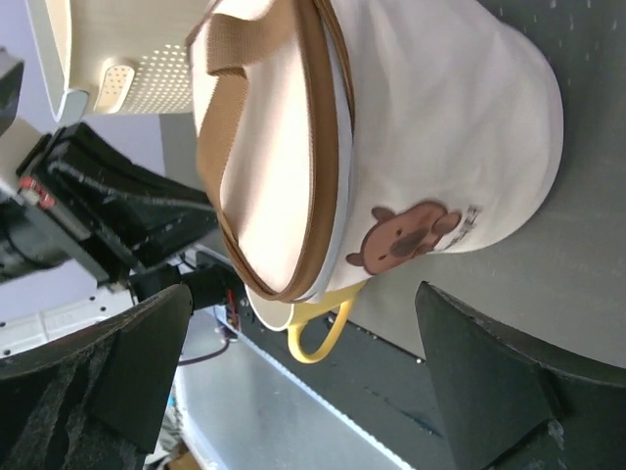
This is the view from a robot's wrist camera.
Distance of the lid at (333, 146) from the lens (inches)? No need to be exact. 6 in
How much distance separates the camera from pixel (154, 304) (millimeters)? 117 mm
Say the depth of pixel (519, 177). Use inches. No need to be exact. 8 in
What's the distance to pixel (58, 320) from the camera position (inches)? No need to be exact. 19 in
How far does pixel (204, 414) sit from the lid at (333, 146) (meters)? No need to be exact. 0.87 m
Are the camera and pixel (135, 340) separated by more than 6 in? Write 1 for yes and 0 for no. 0
